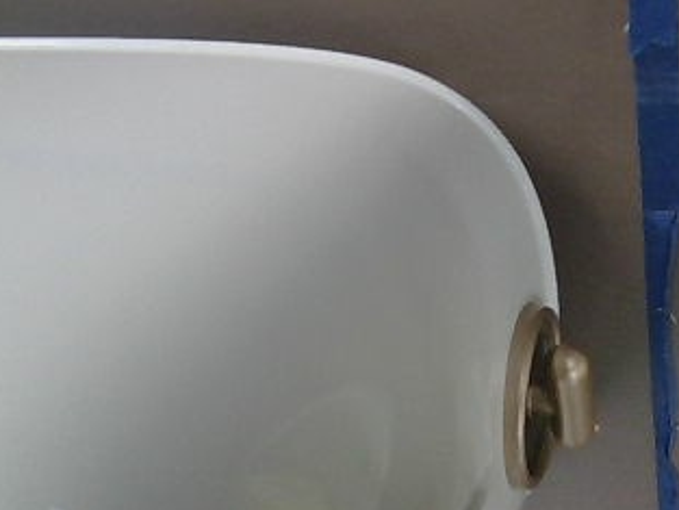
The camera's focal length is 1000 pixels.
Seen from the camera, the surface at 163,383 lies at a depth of 134 mm.
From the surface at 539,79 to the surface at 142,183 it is 104 mm.
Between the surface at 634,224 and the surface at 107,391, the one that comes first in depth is the surface at 107,391.
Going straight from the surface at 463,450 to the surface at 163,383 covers 62 mm.
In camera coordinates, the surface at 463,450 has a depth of 174 mm.
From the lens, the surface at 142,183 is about 164 mm away.
